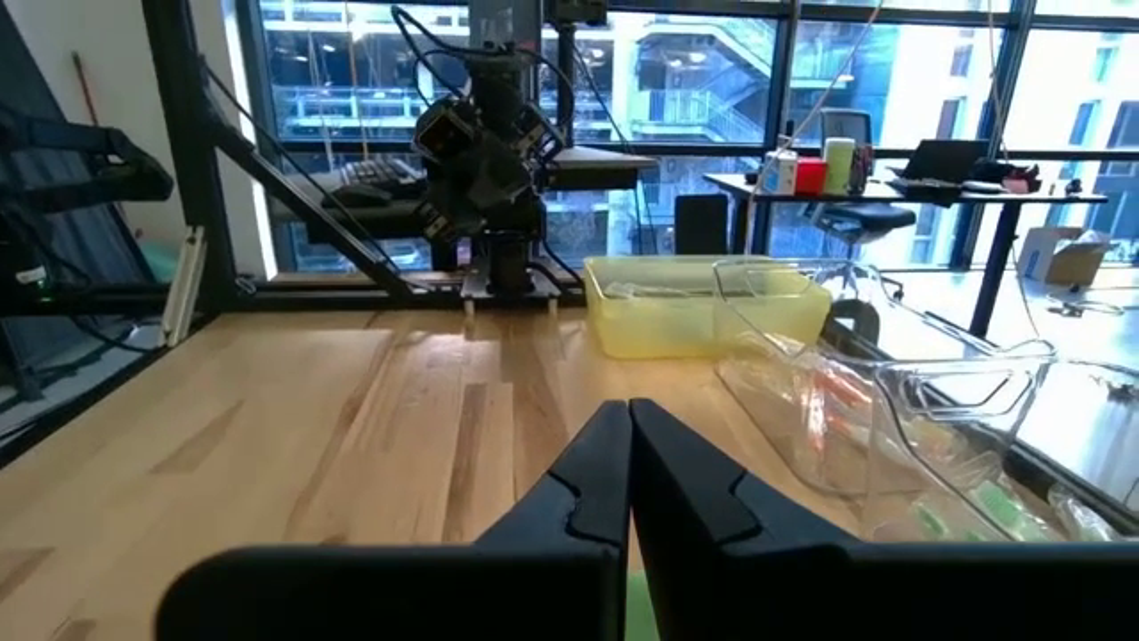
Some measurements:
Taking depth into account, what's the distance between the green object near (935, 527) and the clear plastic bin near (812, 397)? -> Approximately 15.2 cm
